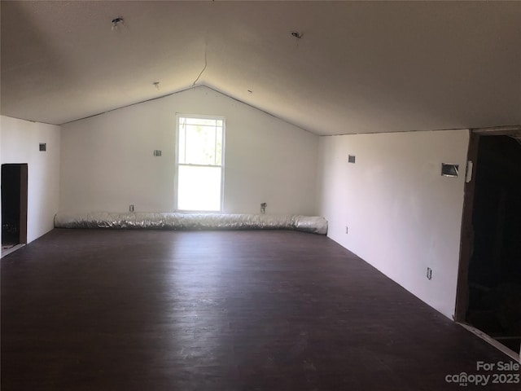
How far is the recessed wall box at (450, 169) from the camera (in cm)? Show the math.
Opposite edges: (441, 170), (458, 170)
Actual size ≈ 16.5 cm
Apparent size = 458 − 441 = 17 px
Focal length ≈ 420 px
Distance = focal length × actual size / apparent size = 420 × 16.5 / 17 = 407.6 cm
